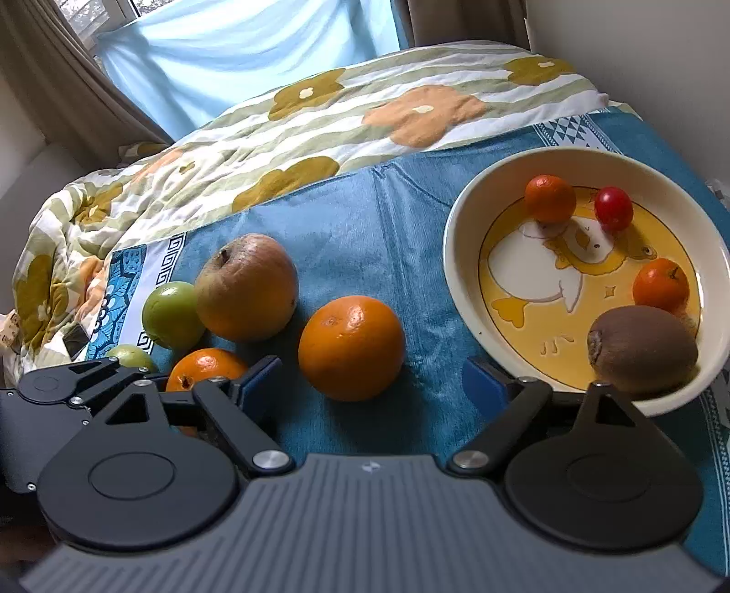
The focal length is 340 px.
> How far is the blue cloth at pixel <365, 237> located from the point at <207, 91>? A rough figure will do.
~152 cm
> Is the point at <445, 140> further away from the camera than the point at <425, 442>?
yes
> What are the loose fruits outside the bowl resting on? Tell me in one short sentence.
They are resting on a blue cloth with patterned edges.
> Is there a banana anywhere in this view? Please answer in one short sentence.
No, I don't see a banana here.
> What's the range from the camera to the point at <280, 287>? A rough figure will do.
~21 cm
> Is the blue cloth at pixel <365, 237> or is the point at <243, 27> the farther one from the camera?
the point at <243, 27>
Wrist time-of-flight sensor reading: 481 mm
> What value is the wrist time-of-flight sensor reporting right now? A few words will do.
It reads 481 mm.
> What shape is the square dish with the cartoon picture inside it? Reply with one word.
Round.
